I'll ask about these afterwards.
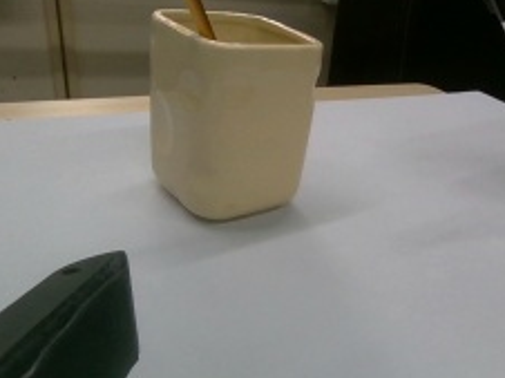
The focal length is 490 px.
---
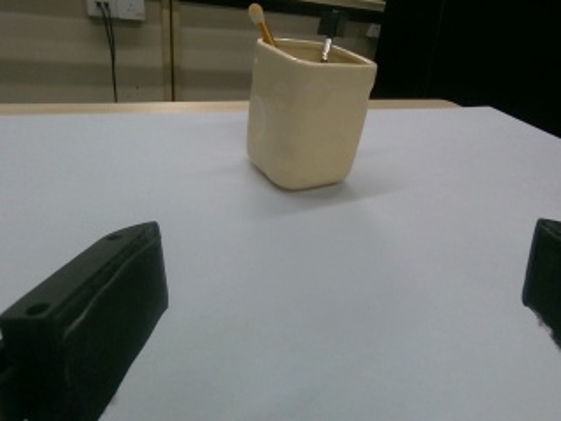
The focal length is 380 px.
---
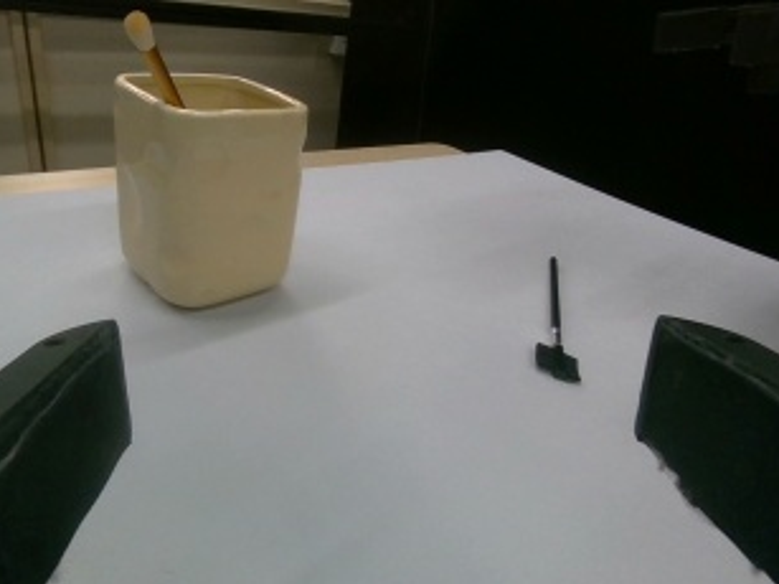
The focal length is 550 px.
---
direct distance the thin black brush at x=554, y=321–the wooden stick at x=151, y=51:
10.9 in
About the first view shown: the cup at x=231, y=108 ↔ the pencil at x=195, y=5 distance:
2.1 in
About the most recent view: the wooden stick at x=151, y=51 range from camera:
9.3 in
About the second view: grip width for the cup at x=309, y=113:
3.9 in
